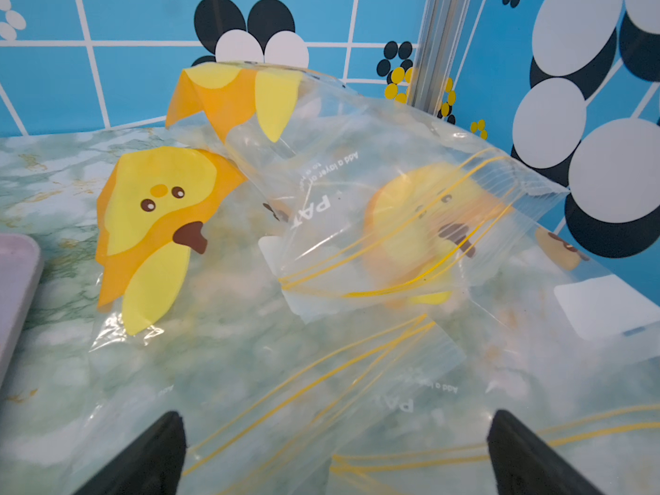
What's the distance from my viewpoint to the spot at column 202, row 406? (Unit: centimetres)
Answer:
I'd estimate 16.4cm.
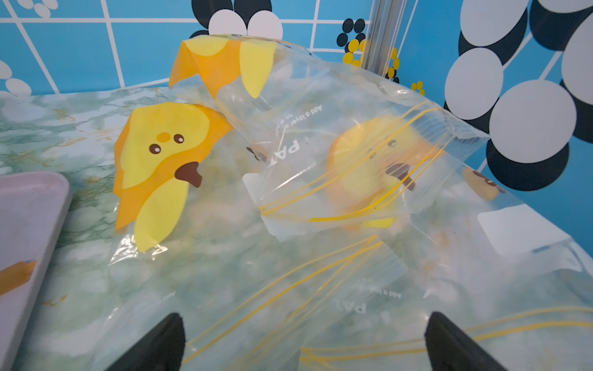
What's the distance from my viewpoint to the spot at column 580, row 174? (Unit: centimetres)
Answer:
I'd estimate 22.8cm.
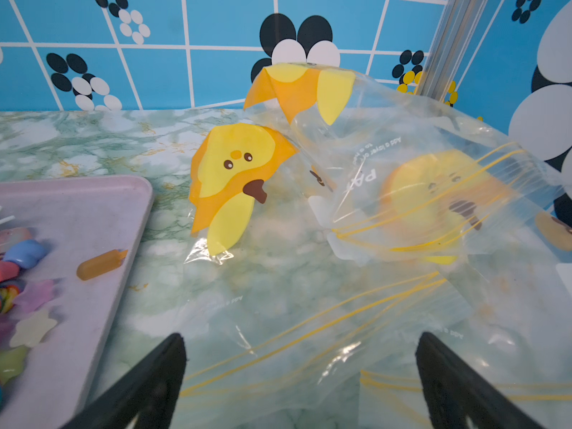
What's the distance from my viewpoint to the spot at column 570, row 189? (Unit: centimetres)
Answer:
I'd estimate 24.9cm.
